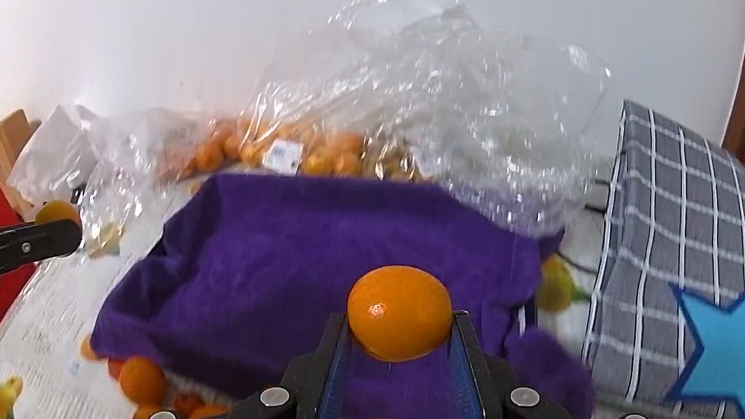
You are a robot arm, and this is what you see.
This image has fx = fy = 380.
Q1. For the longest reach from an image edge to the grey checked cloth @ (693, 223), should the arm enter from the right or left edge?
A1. left

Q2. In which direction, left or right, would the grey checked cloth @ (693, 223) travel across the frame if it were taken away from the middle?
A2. right

